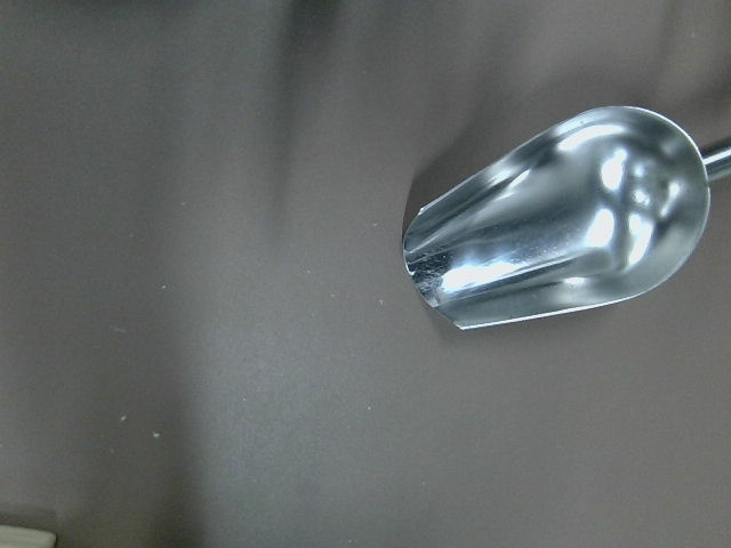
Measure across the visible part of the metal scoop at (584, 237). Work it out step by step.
Actual size ≈ 9.6 cm
Edge pixels: (534, 137), (616, 301)
Size in pixels = √((616 - 534)² + (301 - 137)²) = 183 px
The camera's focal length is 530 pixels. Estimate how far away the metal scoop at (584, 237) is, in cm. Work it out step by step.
Distance from the camera = focal length · actual size / size in pixels = 530 · 9.6 / 183 = 27.8 cm
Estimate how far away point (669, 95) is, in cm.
29.1
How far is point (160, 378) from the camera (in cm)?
28.2
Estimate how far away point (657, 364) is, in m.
0.323
